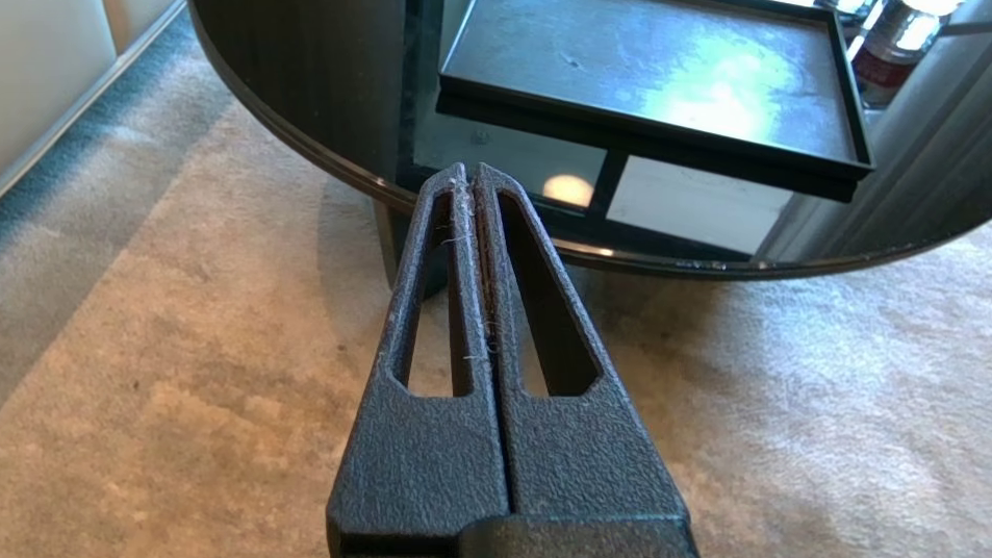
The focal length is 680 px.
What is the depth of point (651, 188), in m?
0.527
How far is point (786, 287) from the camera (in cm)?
100.1
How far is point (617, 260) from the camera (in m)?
0.477
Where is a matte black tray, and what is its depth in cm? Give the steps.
Position in the image: (663, 70)
Opposite edges: (463, 23), (861, 111)
Size in pixels = sqrt((861 - 463)**2 + (111 - 23)**2) = 408 px
Actual size ~ 36.0 cm
Depth = focal length * actual size / size in pixels = 680 * 36.0 / 408 = 60.0 cm
